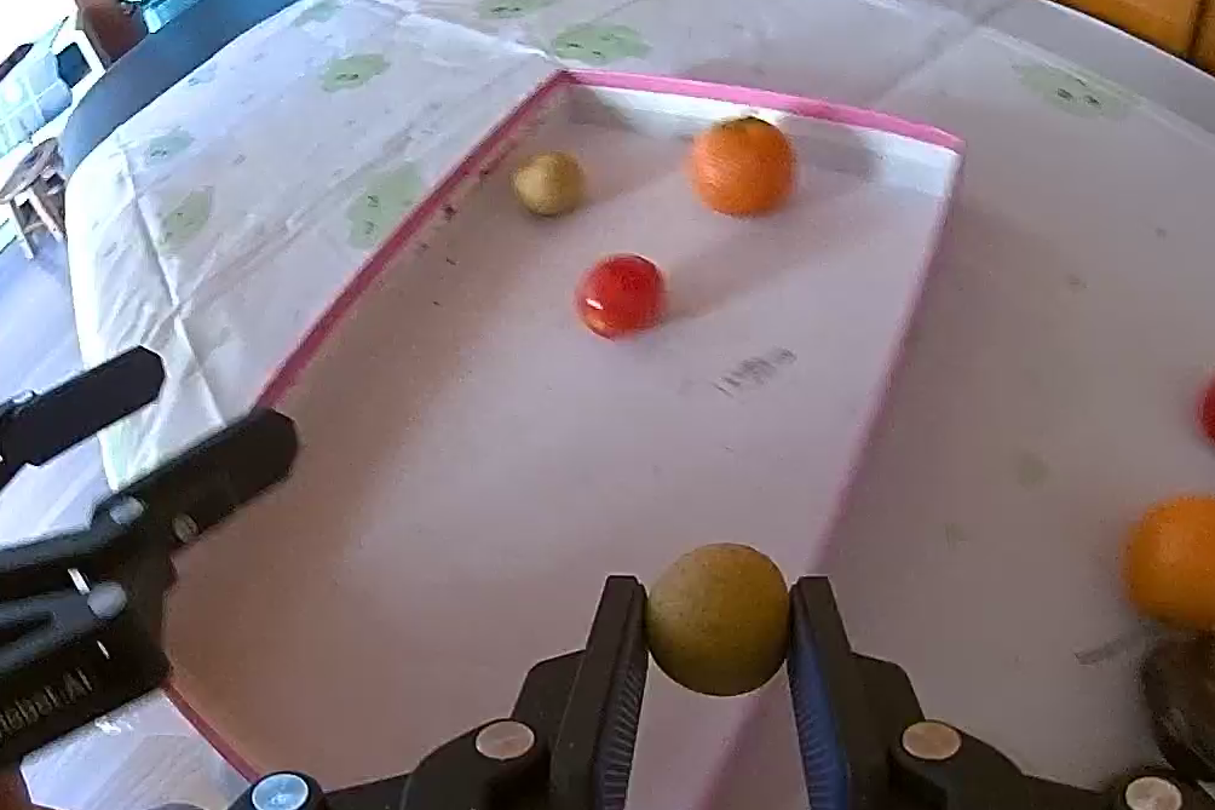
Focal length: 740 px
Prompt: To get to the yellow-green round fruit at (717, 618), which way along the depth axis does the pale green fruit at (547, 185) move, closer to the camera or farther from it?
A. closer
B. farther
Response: A

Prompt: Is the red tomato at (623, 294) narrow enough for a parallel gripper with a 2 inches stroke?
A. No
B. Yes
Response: B

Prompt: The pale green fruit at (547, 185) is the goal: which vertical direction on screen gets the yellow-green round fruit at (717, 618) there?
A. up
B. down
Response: A

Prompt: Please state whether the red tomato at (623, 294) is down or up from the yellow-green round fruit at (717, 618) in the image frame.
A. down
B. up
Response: B

